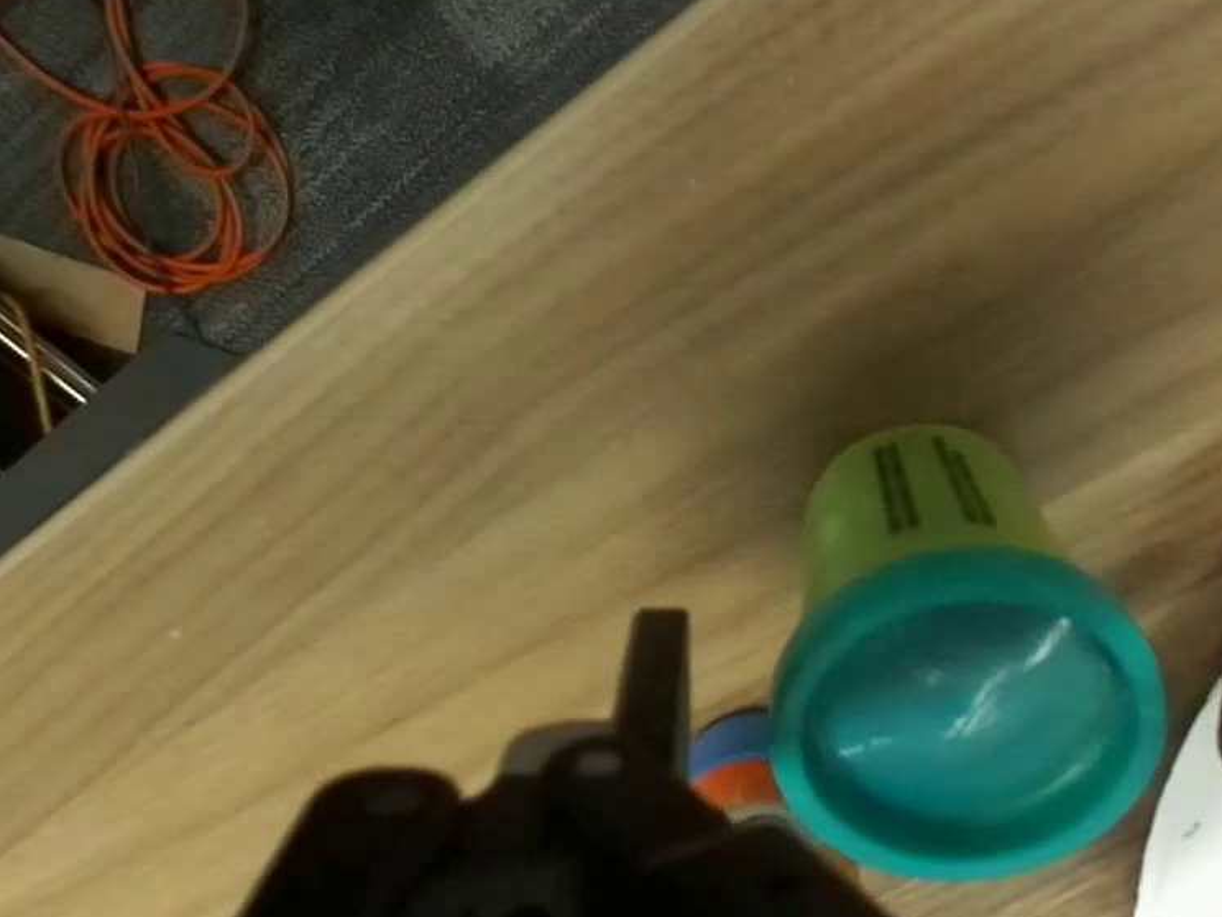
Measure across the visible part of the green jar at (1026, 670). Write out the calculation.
Real span ≈ 4.7 cm
Edge pixels: (795, 627), (1164, 696)
Apparent span = sqrt((1164 - 795)^2 + (696 - 627)^2) = 375 px
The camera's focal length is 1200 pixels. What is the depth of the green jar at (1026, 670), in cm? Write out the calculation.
Depth = focal length * real span / apparent span = 1200 * 4.7 / 375 = 15.0 cm
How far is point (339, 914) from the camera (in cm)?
9.5
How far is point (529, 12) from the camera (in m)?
1.203
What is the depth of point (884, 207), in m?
0.176
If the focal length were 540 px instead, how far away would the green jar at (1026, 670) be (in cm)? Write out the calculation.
Depth = focal length * real span / apparent span = 540 * 4.7 / 375 = 6.8 cm
